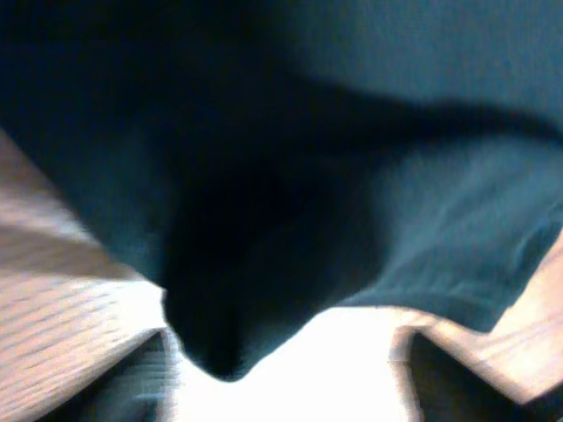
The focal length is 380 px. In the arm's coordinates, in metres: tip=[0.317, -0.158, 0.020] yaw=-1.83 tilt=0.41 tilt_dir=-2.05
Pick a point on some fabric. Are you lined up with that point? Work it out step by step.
Fabric: pixel (317, 156)
Going straight down, the gripper lands at: (262, 305)
Error right in the image ≈ 0.022 m
Error up in the image ≈ 0.036 m
Image right, in the arm's axes = (cos(yaw), sin(yaw)) = (cos(-1.83), sin(-1.83)) = (-0.256, -0.967)
Image up, in the arm's axes = (-sin(yaw), cos(yaw)) = (0.967, -0.256)
Move = error right · image right + error up · image up = 0.022 · (-0.256, -0.967) + 0.036 · (0.967, -0.256) = (0.029, -0.030) m
Goal = tip + move = (0.317, -0.158) + (0.029, -0.030) = (0.346, -0.188) m
Length of the move = √(0.029² + (-0.030)²) = 0.042 m
Lined up (within 0.02 m)? 0.042 ≥ 0.02, so no
